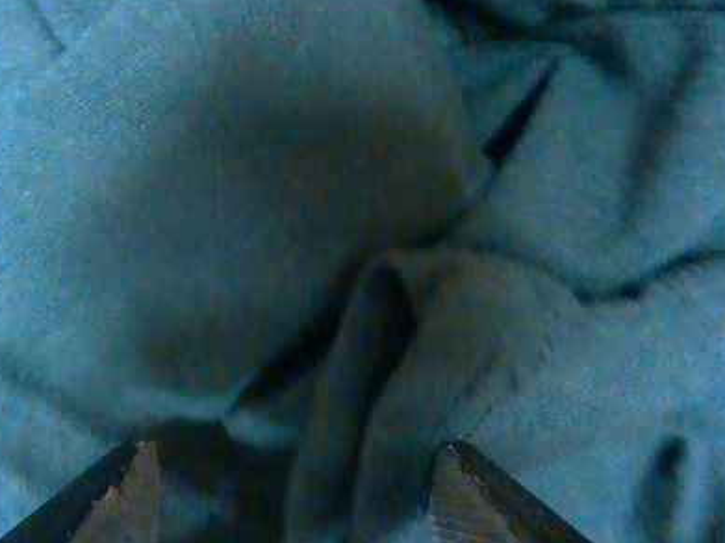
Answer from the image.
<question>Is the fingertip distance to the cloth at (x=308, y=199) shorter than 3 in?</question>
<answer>yes</answer>
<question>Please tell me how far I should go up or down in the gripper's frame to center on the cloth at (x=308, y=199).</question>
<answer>up: 1.5 in</answer>
